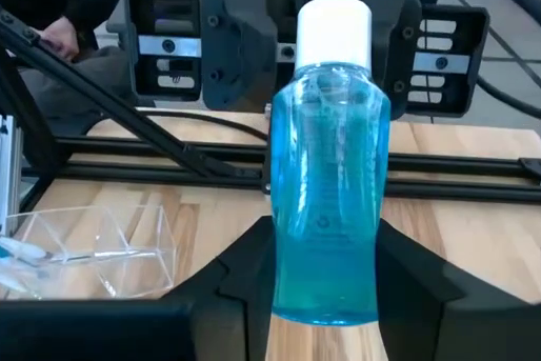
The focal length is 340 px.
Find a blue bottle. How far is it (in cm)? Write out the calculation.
Pixel: (331, 109)
Edge pixels: (271, 159), (386, 162)
Span in pixels = √((386 − 271)² + (162 − 159)²) = 115 px
True span ≈ 3.3 cm
Distance from the camera = focal length × true span / span in pixels = 340 × 3.3 / 115 = 9.8 cm
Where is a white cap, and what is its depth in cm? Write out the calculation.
Pixel: (335, 17)
Edge pixels: (297, 32), (371, 33)
Span in pixels = √((371 − 297)² + (33 − 32)²) = 74 px
True span ≈ 2.3 cm
Distance from the camera = focal length × true span / span in pixels = 340 × 2.3 / 74 = 10.6 cm
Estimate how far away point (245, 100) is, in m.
0.165
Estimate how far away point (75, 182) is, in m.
0.476
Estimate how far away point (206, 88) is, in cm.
16.5
